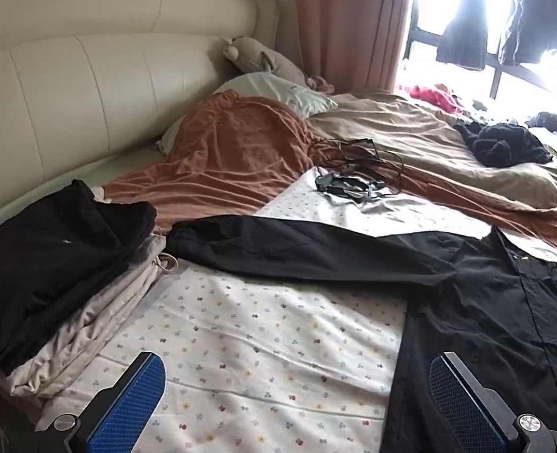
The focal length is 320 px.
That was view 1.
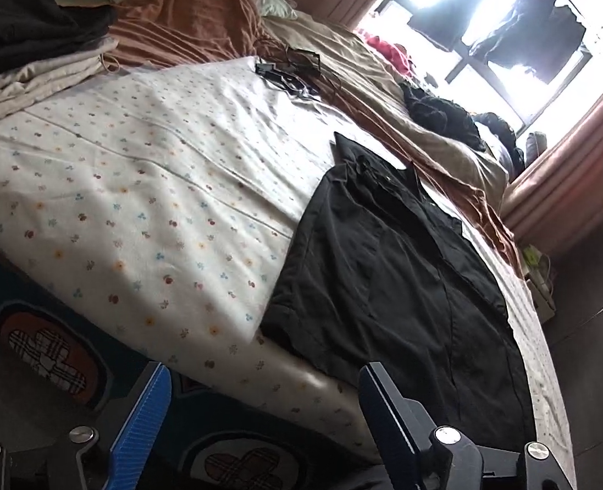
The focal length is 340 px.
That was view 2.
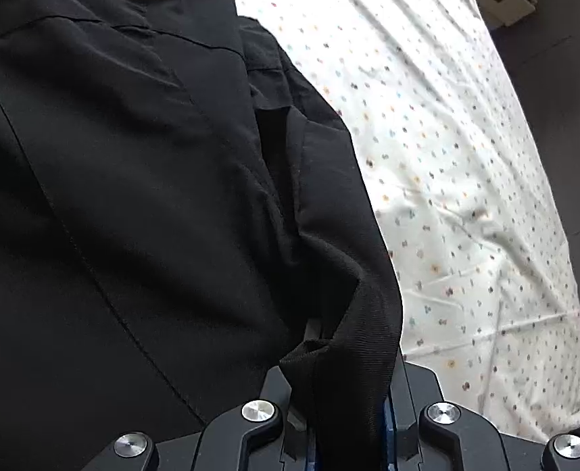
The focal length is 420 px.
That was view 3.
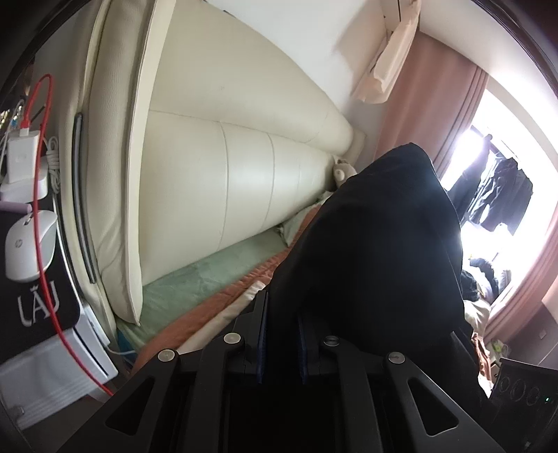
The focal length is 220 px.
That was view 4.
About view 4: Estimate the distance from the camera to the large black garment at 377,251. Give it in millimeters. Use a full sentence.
The large black garment at 377,251 sits 96 mm from the camera.
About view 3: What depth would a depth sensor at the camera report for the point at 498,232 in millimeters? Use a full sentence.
The z-distance from the camera to the point at 498,232 is 434 mm.
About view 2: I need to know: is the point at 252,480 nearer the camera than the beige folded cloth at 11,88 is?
no
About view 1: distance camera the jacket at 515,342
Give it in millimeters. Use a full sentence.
The jacket at 515,342 sits 356 mm from the camera.
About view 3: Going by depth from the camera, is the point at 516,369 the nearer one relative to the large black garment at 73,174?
no
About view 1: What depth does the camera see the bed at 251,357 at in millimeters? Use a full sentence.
The range from the camera to the bed at 251,357 is 324 mm.
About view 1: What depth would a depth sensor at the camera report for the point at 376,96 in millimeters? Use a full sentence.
The camera is separated from the point at 376,96 by 1398 mm.
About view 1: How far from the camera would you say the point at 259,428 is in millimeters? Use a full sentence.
The camera is separated from the point at 259,428 by 250 mm.
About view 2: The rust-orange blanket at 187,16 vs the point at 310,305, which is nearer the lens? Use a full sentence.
Looking at the rust-orange blanket at 187,16 and the point at 310,305, what sits nearer the lens is the point at 310,305.
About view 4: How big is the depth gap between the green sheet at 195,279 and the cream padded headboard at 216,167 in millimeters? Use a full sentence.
From the viewpoint, the green sheet at 195,279 is farther than the cream padded headboard at 216,167 by approximately 114 mm.
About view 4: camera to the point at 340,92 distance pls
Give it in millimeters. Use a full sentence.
The point at 340,92 lies at roughly 1032 mm from the camera.
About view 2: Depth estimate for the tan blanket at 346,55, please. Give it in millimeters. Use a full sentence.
The tan blanket at 346,55 is at a depth of 1312 mm.
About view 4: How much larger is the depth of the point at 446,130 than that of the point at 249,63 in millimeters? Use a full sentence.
Relative to the camera, the point at 446,130 is deeper than the point at 249,63 by 718 mm.
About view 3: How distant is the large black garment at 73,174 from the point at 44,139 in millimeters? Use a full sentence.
The point at 44,139 and the large black garment at 73,174 are 19 mm apart.
